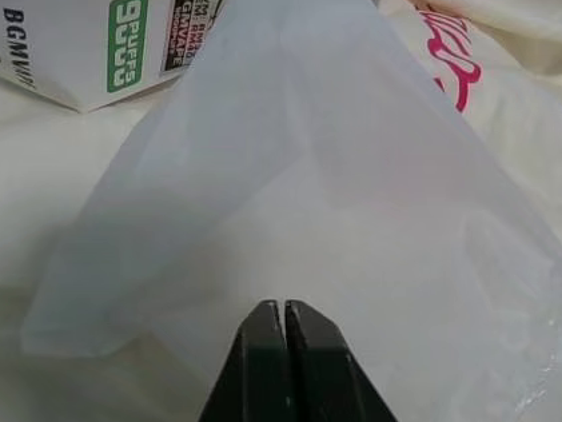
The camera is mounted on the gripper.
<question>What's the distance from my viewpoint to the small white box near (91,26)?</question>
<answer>11.7 centimeters</answer>
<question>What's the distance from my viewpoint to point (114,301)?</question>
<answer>11.1 centimeters</answer>
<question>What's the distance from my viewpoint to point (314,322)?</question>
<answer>9.3 centimeters</answer>
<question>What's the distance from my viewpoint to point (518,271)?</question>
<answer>15.8 centimeters</answer>
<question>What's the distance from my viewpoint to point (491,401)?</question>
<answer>13.5 centimeters</answer>
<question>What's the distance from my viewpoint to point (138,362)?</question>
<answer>11.4 centimeters</answer>
